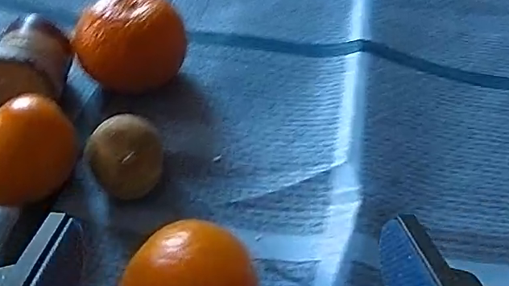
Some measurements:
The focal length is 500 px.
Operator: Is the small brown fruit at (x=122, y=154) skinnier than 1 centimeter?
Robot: no
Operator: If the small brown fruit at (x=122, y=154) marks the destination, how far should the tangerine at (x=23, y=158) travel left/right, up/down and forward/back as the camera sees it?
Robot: 3.1 centimeters right, then 0.1 centimeters up, then 0.9 centimeters forward
